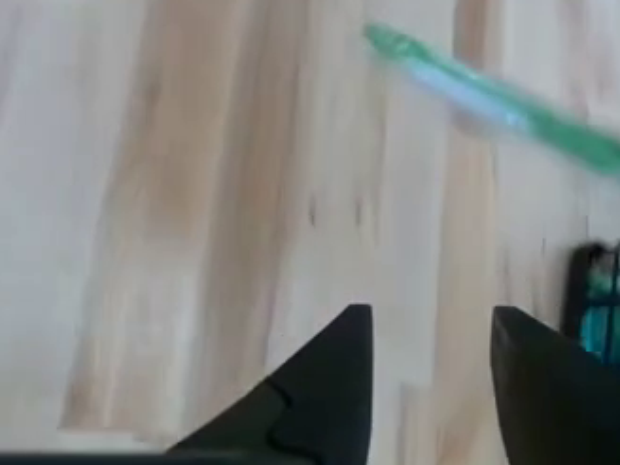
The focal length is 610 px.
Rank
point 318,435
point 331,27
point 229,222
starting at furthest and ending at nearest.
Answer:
point 331,27
point 229,222
point 318,435

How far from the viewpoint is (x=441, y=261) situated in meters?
0.337

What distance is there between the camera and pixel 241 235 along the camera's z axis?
0.282 metres

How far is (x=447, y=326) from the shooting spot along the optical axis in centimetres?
33.2

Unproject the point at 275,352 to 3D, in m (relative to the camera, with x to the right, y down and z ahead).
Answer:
(-0.015, 0.054, 0.282)

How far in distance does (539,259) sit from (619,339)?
0.067 meters

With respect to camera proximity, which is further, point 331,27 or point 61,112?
point 331,27

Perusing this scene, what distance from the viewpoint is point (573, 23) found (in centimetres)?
43.4

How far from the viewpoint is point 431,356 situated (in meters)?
0.324

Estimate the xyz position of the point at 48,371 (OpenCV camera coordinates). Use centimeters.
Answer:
(-9.6, 5.1, 23.8)

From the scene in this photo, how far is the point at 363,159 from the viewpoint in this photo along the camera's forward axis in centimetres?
32.2

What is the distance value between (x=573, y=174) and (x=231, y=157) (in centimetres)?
24.8

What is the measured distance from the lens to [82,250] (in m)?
0.250

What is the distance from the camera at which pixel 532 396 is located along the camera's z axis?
3.20 inches

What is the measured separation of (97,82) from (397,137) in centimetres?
15.5

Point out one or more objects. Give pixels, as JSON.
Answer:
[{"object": "held toothbrush", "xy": [507, 101]}]

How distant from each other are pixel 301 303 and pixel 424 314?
7.4cm

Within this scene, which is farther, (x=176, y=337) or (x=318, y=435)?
(x=176, y=337)
